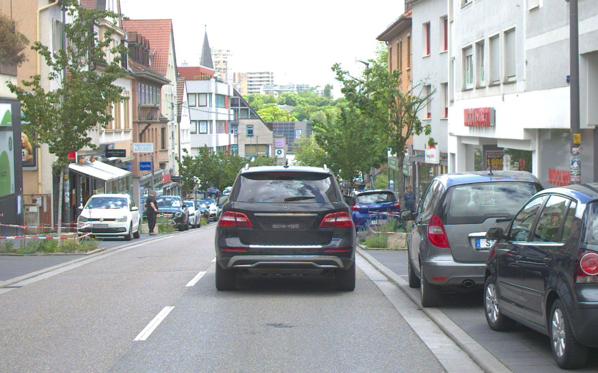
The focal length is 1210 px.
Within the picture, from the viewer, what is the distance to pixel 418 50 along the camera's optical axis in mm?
63168

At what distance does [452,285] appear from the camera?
1392 centimetres

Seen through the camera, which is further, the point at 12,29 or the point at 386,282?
the point at 12,29

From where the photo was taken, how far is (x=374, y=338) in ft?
39.3

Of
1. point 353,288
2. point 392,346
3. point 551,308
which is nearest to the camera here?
point 551,308

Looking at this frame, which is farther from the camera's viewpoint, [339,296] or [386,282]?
[386,282]

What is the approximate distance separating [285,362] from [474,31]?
108 feet

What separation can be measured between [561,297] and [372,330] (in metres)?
3.15

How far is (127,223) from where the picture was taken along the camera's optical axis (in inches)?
1465

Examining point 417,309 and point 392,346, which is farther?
point 417,309

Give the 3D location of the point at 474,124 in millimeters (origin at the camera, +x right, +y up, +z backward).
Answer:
(6124, 2137, -42301)

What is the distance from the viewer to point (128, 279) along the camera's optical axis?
19.6m

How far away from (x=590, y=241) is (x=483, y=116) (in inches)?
1188

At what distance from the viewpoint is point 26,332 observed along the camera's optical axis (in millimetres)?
12474

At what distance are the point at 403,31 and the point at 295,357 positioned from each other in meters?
56.7

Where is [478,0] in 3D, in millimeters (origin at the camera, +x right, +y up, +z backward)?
(6159, 6382, -41848)

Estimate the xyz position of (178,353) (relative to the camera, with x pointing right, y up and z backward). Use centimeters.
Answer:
(-109, -149, -1092)

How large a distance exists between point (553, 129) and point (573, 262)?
20869mm

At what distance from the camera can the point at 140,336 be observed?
11976 mm

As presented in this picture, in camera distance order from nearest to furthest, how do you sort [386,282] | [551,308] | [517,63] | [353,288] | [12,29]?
1. [551,308]
2. [353,288]
3. [386,282]
4. [517,63]
5. [12,29]

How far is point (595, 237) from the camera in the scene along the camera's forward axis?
9.44 meters

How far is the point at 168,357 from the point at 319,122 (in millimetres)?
40404

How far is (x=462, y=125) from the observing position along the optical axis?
4823 cm
